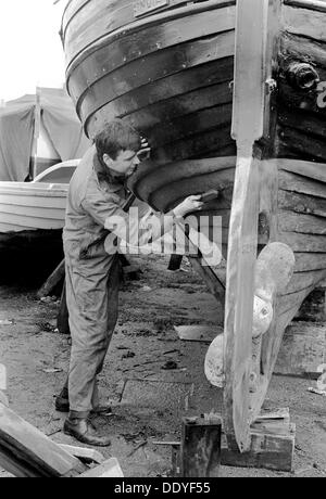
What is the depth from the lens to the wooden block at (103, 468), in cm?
244.1
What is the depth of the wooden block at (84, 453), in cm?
267.4
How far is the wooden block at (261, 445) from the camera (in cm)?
314.6
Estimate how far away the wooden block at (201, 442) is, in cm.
272.5
